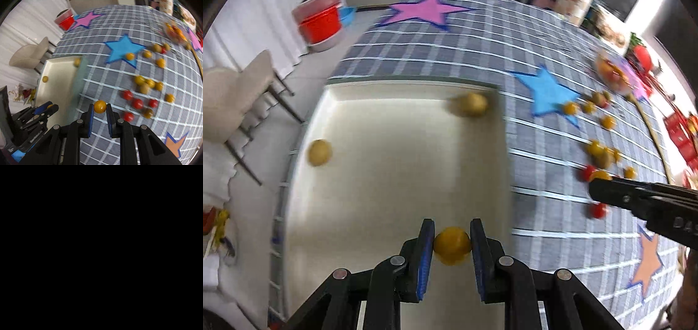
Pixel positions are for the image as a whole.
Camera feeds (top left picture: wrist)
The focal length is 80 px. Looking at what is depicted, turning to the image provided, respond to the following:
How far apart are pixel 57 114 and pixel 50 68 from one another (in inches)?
8.17

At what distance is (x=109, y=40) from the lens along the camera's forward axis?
0.223 metres

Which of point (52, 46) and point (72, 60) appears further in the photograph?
point (52, 46)

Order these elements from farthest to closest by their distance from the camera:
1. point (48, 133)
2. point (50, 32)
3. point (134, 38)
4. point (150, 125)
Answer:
1. point (50, 32)
2. point (134, 38)
3. point (150, 125)
4. point (48, 133)

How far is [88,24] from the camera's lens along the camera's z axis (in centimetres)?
28.9

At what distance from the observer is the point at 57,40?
4.208ft

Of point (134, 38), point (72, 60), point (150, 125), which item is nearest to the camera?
point (150, 125)

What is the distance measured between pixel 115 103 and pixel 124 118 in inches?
1.65

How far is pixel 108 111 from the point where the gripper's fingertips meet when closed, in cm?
3.4

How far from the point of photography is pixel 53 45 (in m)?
1.064

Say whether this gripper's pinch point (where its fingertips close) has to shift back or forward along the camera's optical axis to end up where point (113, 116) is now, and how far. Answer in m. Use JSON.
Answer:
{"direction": "back", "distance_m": 0.044}

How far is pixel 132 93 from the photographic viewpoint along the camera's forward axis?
0.167 meters

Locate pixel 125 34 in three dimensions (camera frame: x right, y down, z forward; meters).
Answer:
(0.088, -0.175, 0.208)

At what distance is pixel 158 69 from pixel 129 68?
0.264ft

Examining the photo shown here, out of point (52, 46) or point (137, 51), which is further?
point (52, 46)

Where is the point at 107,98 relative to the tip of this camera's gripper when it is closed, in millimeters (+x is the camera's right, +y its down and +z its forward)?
(17, -9, 56)

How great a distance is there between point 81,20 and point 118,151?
1.979 ft

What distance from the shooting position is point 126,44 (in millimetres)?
199

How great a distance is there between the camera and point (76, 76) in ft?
0.609

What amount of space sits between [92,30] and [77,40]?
0.077 m

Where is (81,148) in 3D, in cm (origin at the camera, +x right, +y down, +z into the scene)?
(-5.2, 18.2, 17.3)

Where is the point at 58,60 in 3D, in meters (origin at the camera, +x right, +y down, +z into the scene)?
(-0.163, -0.104, 0.263)

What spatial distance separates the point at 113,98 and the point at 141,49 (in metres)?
0.161

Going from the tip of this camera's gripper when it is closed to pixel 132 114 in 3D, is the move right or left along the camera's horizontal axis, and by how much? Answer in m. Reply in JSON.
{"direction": "right", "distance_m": 0.067}

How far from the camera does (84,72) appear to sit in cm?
21.3

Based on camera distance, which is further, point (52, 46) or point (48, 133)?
point (52, 46)

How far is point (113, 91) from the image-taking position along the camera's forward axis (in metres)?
0.183
